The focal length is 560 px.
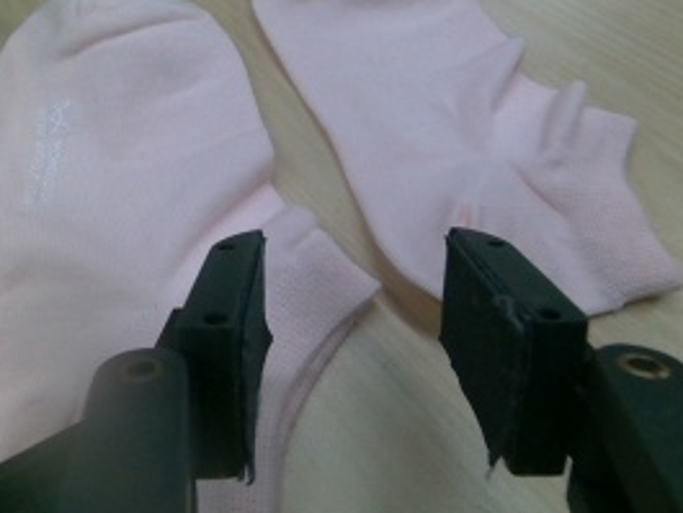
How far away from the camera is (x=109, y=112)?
16.4 cm

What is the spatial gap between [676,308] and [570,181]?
0.043m

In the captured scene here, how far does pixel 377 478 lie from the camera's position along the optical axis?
0.116 metres

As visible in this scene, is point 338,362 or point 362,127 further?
point 362,127

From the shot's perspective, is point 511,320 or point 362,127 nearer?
point 511,320

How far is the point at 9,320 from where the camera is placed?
0.399 ft

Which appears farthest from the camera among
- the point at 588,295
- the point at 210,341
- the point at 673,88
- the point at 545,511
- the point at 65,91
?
the point at 673,88

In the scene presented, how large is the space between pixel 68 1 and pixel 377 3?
0.360 ft

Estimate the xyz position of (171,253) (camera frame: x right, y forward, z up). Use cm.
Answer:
(-4.2, 13.5, 0.1)

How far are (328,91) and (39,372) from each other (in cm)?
11.7

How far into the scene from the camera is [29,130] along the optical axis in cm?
16.1

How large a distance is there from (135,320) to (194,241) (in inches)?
1.31

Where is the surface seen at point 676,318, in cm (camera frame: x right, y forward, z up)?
(8.3, 14.4, -1.5)

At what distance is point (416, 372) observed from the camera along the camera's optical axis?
130 mm

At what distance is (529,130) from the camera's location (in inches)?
6.97

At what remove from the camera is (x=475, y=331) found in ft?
0.282

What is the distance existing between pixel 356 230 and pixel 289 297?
2.8cm

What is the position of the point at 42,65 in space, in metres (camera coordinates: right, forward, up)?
(-0.095, 0.170, 0.061)

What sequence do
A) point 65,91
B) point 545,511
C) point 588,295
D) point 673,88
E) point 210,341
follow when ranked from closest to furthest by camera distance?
1. point 210,341
2. point 545,511
3. point 588,295
4. point 65,91
5. point 673,88

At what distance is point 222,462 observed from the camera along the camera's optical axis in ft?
0.238

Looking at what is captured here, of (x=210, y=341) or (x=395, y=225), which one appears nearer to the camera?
(x=210, y=341)

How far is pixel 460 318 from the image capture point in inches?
3.64

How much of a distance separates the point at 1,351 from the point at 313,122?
107mm
